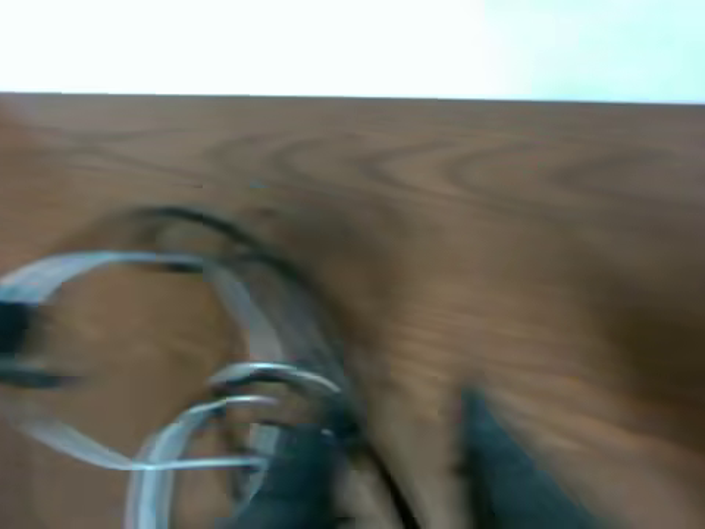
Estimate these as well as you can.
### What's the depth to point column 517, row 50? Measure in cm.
45.9 centimetres

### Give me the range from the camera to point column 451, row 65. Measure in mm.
499 millimetres

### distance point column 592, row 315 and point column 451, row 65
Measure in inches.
11.7 inches

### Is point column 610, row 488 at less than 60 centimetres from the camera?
Yes

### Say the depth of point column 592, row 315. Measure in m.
0.370 metres

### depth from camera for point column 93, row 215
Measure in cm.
60.1 centimetres

